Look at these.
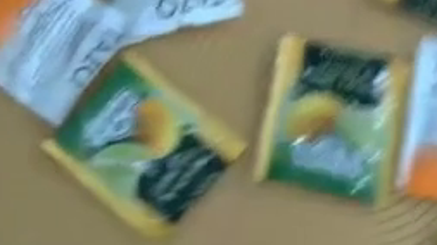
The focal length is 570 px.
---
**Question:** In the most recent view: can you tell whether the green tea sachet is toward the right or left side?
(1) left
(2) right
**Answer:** (2)

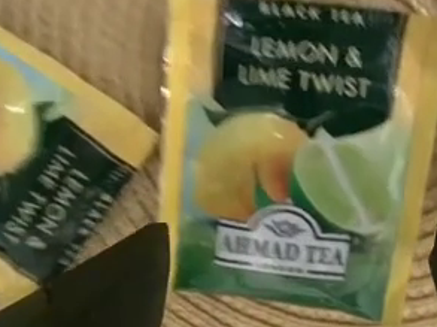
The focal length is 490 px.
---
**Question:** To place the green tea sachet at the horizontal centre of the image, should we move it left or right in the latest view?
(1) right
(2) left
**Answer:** (2)

